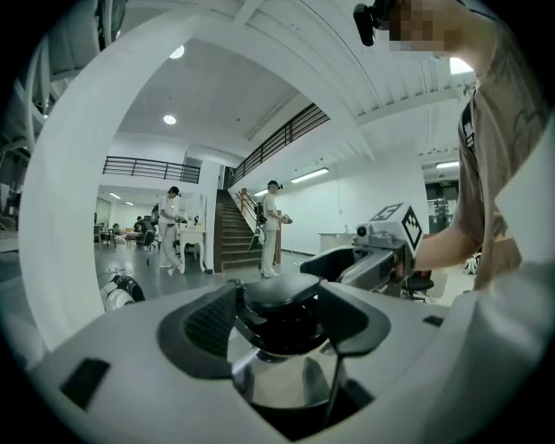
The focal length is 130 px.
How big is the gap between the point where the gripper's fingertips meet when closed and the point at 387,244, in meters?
0.151

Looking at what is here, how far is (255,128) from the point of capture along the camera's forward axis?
5.504m

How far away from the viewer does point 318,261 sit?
19.4cm

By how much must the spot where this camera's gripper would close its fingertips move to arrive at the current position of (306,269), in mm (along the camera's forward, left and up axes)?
(76, -35, -19)

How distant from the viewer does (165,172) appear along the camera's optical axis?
4.455 meters

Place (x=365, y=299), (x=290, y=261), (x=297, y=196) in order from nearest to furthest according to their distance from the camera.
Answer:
(x=365, y=299) < (x=290, y=261) < (x=297, y=196)

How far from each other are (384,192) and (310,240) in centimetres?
235.0

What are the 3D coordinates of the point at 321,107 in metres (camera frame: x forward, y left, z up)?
(1.316, -0.563, 1.474)

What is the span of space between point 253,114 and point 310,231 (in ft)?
17.491

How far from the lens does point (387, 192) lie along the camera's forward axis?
227.5cm

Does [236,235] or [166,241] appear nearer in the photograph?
[166,241]

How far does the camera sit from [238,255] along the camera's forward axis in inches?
111.85

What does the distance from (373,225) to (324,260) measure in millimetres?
102

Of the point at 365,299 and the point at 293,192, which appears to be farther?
the point at 293,192

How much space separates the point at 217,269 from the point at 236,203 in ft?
11.833

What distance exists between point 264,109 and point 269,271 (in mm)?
5907

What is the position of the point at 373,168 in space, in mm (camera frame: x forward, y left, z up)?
(2496, -2208, 1215)

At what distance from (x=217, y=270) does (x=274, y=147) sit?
11.598 feet

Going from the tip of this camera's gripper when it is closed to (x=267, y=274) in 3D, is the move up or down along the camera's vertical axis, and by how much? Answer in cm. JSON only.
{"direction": "down", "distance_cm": 88.0}

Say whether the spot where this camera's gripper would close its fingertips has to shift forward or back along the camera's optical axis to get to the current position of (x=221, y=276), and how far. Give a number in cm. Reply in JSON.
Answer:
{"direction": "forward", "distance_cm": 195.0}

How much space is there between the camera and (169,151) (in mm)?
4595

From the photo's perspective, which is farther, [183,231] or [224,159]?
[224,159]

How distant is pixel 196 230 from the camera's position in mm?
2158

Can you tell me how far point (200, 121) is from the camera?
4.519 m

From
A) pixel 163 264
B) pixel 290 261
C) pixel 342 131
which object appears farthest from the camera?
pixel 290 261

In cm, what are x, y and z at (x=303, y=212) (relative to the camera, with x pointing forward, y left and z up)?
(407.0, -83.3, 29.0)

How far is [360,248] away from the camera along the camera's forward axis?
0.190 m
